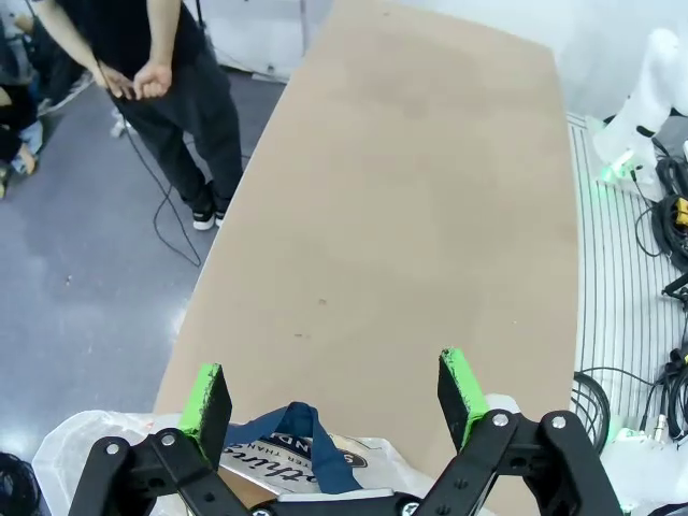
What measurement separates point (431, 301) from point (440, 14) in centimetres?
84.1

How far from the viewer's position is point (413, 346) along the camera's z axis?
53.8 cm

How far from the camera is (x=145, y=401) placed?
1.07 metres

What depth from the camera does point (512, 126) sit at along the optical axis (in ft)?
2.38

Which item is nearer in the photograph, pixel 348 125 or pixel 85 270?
pixel 348 125

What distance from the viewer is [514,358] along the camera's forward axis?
54.0 cm

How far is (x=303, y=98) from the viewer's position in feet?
2.33

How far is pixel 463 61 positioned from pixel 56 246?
156.6 cm

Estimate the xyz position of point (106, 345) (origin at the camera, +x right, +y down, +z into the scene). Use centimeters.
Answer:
(-82.7, 22.8, 112.2)

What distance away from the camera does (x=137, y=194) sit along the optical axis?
135.0 cm

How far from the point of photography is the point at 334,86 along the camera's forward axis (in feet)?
2.40

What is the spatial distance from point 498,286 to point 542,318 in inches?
3.58

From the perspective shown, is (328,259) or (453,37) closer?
(328,259)

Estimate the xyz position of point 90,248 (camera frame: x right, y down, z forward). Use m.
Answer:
(-0.995, -0.112, 1.250)

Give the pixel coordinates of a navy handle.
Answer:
(306, 431)

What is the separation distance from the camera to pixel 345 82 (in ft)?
2.42

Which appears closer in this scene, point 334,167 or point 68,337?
point 334,167

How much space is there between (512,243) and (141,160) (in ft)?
4.80
